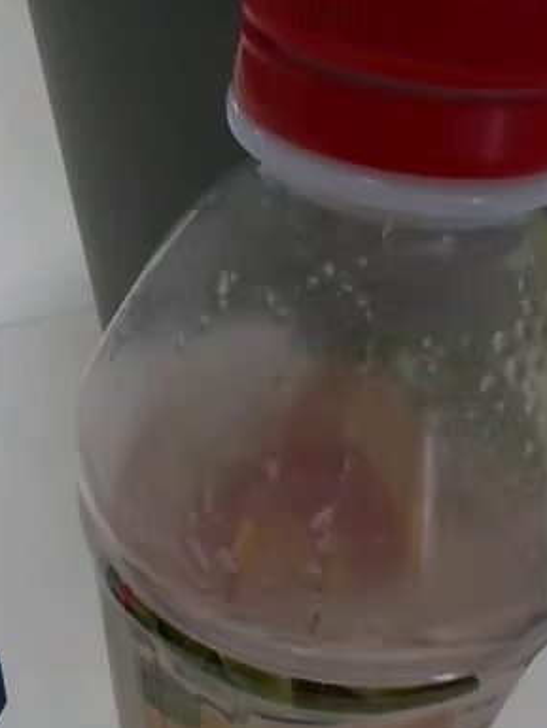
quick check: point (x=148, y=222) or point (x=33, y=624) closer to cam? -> point (x=148, y=222)
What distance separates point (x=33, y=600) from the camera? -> about 24.2 cm
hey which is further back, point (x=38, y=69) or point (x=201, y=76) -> point (x=38, y=69)
